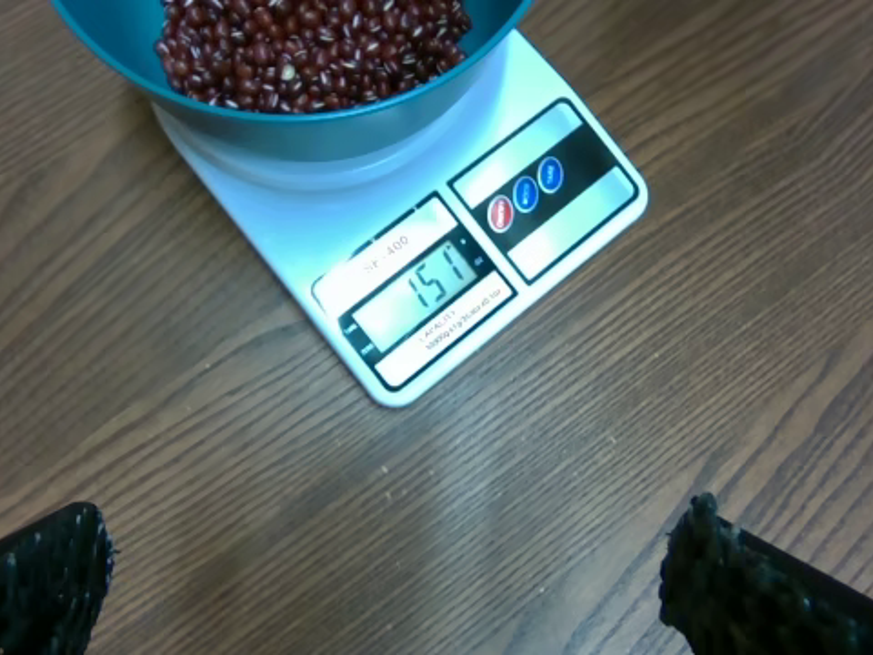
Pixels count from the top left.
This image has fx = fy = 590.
1. how far do the fingers have to go forward to get to the display seen at <419, 292>
Spell it out.
Sixteen centimetres.
2. Tool tip moves 20 centimetres along its heading. Still short of the white scale seen at <419, 237> afterwards? Write 1 for yes and 0 for no.
0
